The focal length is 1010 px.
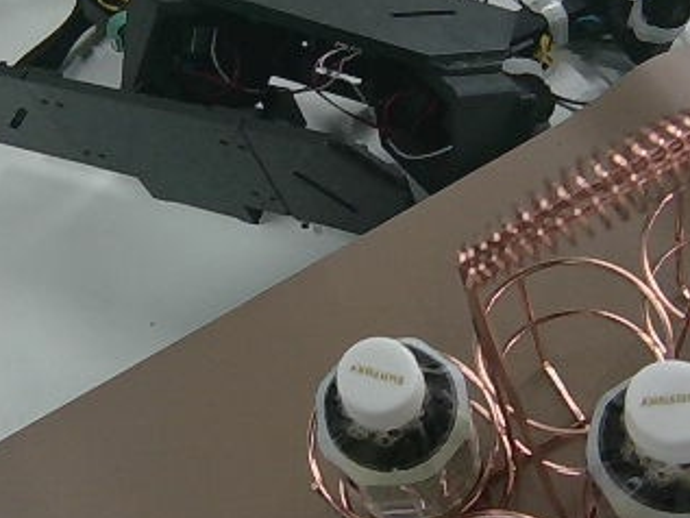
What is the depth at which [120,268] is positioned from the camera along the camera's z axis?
0.80 metres

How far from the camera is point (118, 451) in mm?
608

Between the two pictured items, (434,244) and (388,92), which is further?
(388,92)

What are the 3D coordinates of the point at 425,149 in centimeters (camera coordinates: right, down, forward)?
(5.6, -7.7, 70.8)

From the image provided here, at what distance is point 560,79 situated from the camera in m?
0.78

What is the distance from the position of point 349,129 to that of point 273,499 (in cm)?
33.7

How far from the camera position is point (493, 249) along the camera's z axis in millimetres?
282

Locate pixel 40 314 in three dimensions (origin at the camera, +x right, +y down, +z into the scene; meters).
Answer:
(-0.239, 0.044, 0.793)

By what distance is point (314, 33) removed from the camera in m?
0.64

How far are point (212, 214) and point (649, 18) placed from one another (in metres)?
0.36

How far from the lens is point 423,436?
0.39 meters

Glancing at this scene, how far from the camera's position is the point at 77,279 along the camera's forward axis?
801 mm

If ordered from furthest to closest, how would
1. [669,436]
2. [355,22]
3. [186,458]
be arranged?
1. [355,22]
2. [186,458]
3. [669,436]

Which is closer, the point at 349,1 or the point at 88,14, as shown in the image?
the point at 349,1

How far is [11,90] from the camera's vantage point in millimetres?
736

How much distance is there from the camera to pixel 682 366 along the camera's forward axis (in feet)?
1.10

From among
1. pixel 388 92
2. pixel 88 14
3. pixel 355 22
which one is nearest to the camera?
pixel 355 22

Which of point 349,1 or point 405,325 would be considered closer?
point 405,325

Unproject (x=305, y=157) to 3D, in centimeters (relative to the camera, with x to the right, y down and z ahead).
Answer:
(-2.5, -6.5, 64.4)

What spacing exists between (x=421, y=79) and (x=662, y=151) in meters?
0.43

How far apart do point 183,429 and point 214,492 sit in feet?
0.15

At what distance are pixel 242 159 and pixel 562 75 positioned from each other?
10.43 inches

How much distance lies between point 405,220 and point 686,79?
0.642 ft
